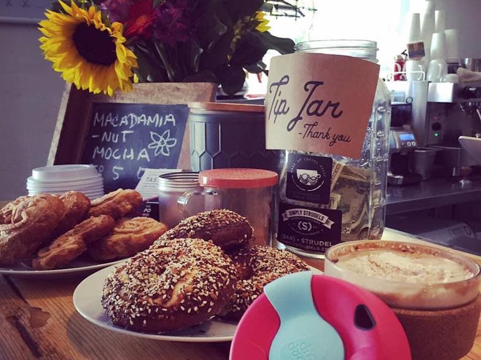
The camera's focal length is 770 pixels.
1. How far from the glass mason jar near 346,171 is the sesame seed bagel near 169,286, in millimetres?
253
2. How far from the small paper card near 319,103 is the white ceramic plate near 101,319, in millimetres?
314
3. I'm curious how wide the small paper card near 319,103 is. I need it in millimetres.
117
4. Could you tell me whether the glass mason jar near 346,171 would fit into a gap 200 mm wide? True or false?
True
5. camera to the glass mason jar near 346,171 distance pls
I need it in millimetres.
816
